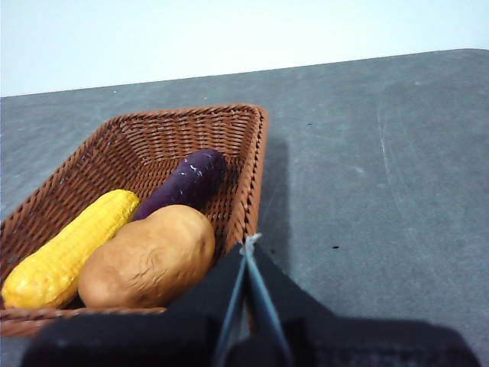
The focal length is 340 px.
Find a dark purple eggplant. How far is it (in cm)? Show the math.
Location: (183, 182)
Opposite edges: (167, 178), (201, 209)
Size in the image = √((201 - 167)² + (209 - 178)²) = 46 px
Actual size ≈ 4.1 cm
Depth = focal length · actual size / size in the image = 340 · 4.1 / 46 = 30.3 cm
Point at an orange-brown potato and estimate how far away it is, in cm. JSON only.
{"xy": [149, 256], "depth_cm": 20.9}
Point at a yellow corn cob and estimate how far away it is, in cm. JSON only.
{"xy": [69, 248], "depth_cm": 24.2}
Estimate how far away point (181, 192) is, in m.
0.296
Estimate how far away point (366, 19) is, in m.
0.649
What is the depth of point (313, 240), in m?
0.296
